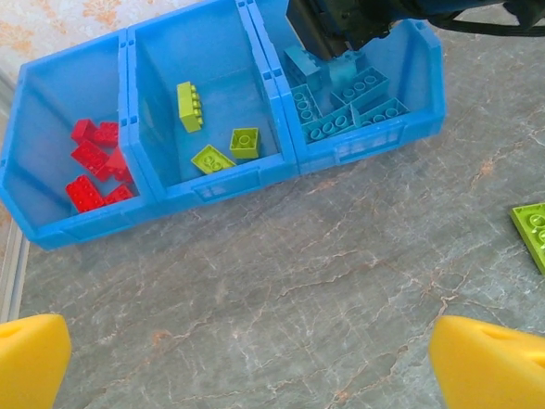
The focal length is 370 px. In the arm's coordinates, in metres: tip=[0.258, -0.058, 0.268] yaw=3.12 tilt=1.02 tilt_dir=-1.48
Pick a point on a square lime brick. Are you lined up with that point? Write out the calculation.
Square lime brick: pixel (245, 138)
Where the gripper would land if lowered straight down: (310, 395)
Gap right in the image ≈ -0.049 m
Gap up in the image ≈ 0.273 m
Image right, in the arm's axes = (cos(yaw), sin(yaw)) = (cos(3.12), sin(3.12)) = (-1.000, 0.022)
Image up, in the arm's axes = (-sin(yaw), cos(yaw)) = (-0.022, -1.000)
Move = gap right * image right + gap up * image up = -0.049 * (-1.000, 0.022) + 0.273 * (-0.022, -1.000) = (0.043, -0.274) m
Goal = tip + move = (0.258, -0.058) + (0.043, -0.274) = (0.301, -0.332) m
Distance to move = sqrt(0.043^2 + (-0.274)^2) = 0.277 m
Lined up (within 0.02 m)? 0.277 >= 0.02, so no
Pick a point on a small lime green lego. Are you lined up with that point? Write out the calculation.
Small lime green lego: pixel (189, 99)
Where the gripper would land if lowered straight down: (310, 395)
Gap right in the image ≈ -0.121 m
Gap up in the image ≈ 0.344 m
Image right, in the arm's axes = (cos(yaw), sin(yaw)) = (cos(3.12), sin(3.12)) = (-1.000, 0.022)
Image up, in the arm's axes = (-sin(yaw), cos(yaw)) = (-0.022, -1.000)
Move = gap right * image right + gap up * image up = -0.121 * (-1.000, 0.022) + 0.344 * (-0.022, -1.000) = (0.113, -0.347) m
Goal = tip + move = (0.258, -0.058) + (0.113, -0.347) = (0.371, -0.405) m
Distance to move = sqrt(0.113^2 + (-0.347)^2) = 0.365 m
Lined up (within 0.02 m)? 0.365 >= 0.02, so no
